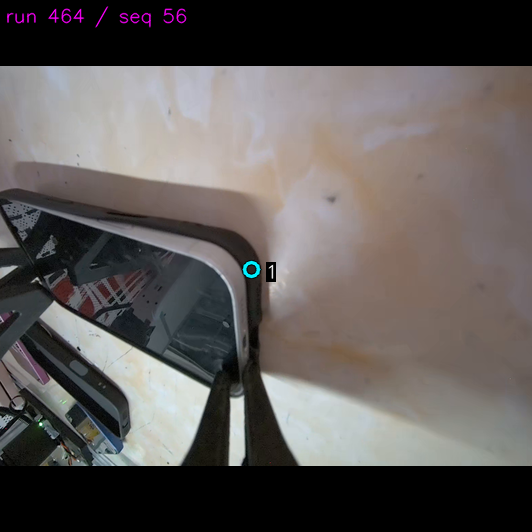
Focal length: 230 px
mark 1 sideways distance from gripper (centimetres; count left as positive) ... -0.5
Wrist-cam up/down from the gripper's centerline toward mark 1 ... up
